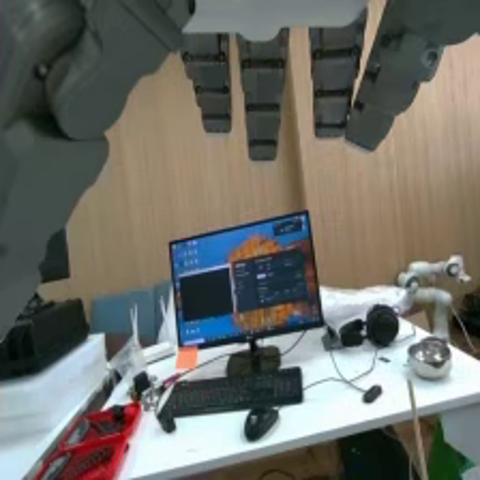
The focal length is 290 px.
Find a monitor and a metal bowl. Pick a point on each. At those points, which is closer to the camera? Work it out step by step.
Monitor: at (251, 281), depth: about 110.3 cm
Metal bowl: at (431, 358), depth: about 81.5 cm
Compare the depths: 81.5 < 110.3
Answer: metal bowl
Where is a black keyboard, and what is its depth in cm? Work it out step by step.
Pixel: (281, 386)
Edge pixels: (169, 400), (301, 385)
Span in pixels = sqrt((301 - 169)^2 + (400 - 385)^2) = 133 px
Real span: about 43.0 cm
Depth = focal length * real span / span in pixels = 290 * 43.0 / 133 = 93.8 cm
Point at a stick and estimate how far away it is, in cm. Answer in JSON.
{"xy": [421, 453], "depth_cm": 36.3}
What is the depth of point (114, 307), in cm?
256.4
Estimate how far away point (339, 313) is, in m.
1.144
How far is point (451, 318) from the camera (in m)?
2.729
